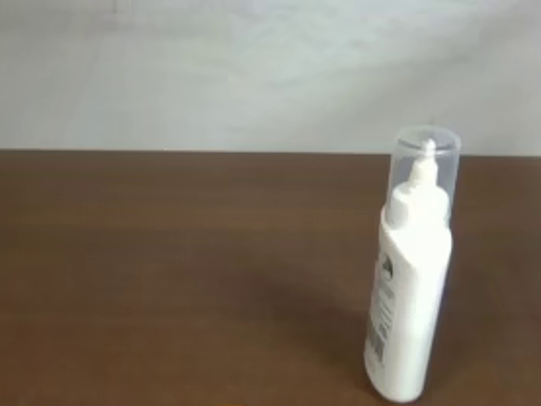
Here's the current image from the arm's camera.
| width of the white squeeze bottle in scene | 3.2 centimetres |
